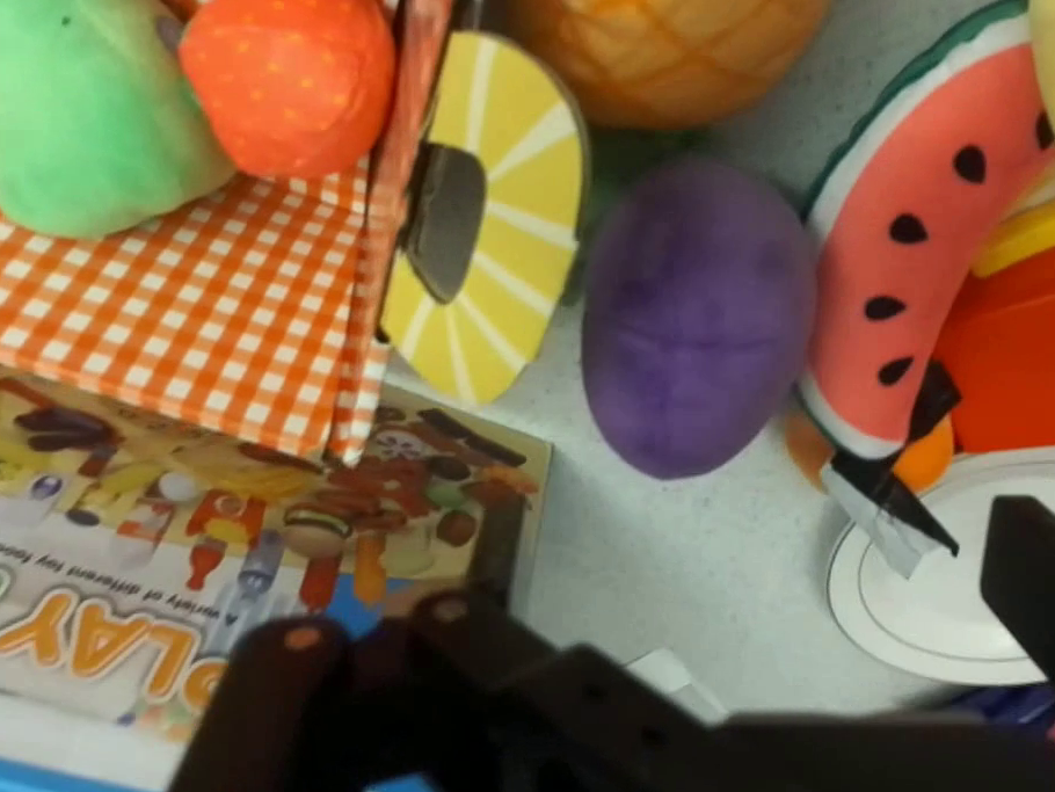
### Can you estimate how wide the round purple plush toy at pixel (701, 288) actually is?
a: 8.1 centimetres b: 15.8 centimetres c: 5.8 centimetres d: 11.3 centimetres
c

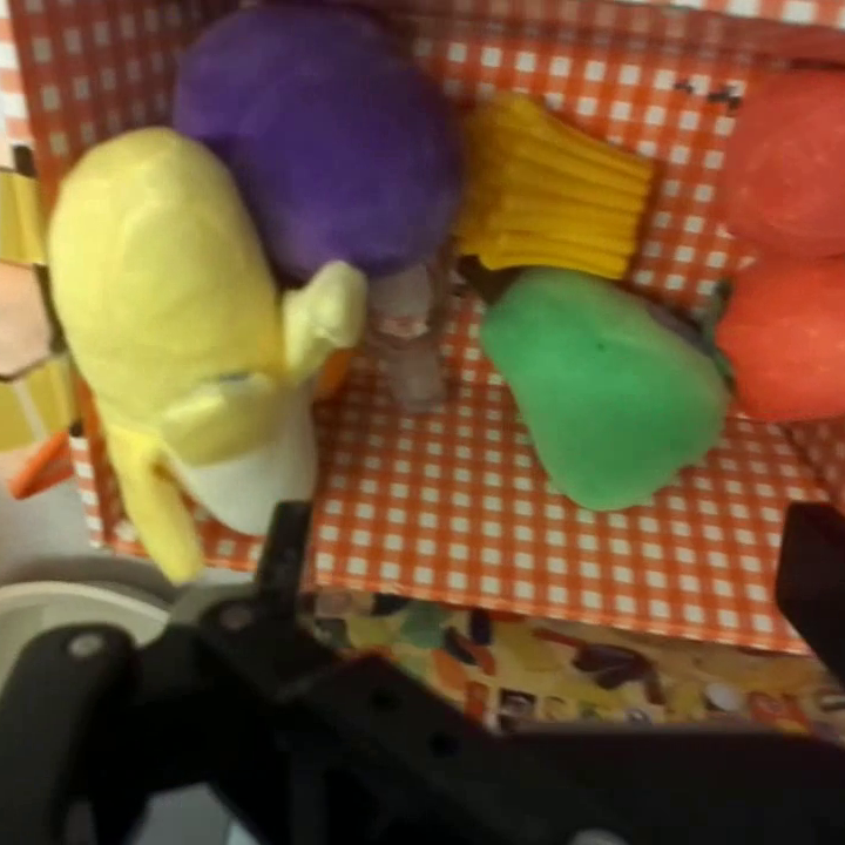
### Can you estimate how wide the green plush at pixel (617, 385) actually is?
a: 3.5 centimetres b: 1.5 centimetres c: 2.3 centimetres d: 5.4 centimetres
d

